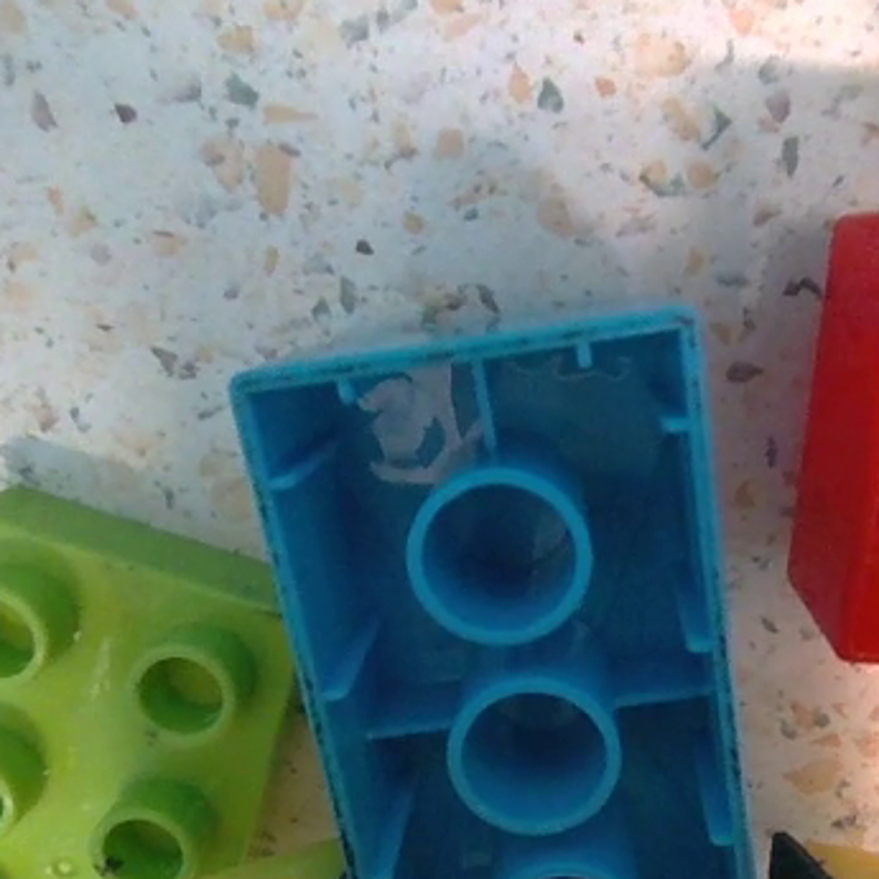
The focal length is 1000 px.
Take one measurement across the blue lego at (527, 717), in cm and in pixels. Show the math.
Physical span ≈ 3.1 cm
Edge pixels: (321, 741), (728, 694)
Apparent span = √((728 - 321)² + (741 - 694)²) = 410 px
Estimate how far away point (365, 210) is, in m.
0.085
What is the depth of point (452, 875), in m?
0.093
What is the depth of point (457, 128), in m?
0.083
